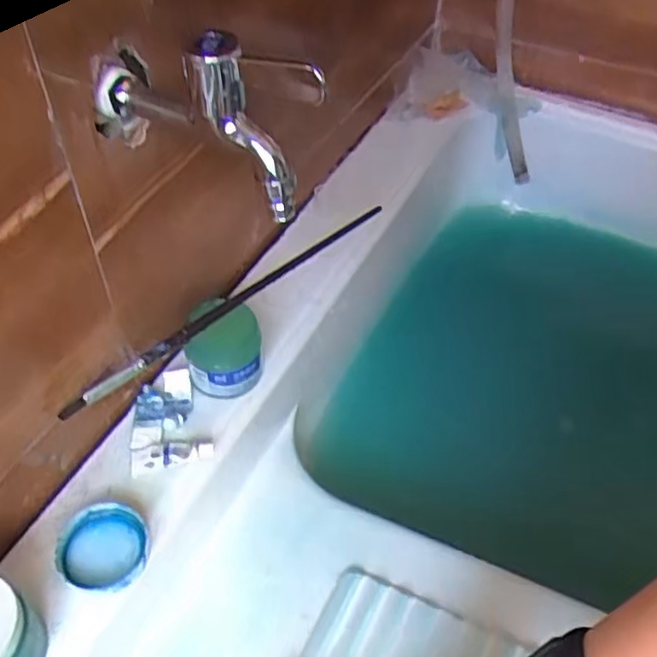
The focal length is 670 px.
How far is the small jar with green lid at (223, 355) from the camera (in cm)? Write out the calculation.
Edges: (220, 298), (220, 398)
True size across the line of sight: about 7.5 cm
Size in the image = 398 - 298 = 100 px
Distance from the camera = focal length * true size / size in the image = 670 * 7.5 / 100 = 50.2 cm
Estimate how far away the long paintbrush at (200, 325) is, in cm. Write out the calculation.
Edges: (57, 418), (381, 209)
True size across the line of sight: about 28.8 cm
Size in the image = sqrt((381 - 57)^2 + (418 - 209)^2) = 386 px
Distance from the camera = focal length * true size / size in the image = 670 * 28.8 / 386 = 50.0 cm
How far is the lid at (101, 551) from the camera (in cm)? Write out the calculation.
Edges: (56, 546), (147, 546)
True size across the line of sight: about 5.8 cm
Size in the image = 147 - 56 = 91 px
Distance from the camera = focal length * true size / size in the image = 670 * 5.8 / 91 = 42.7 cm
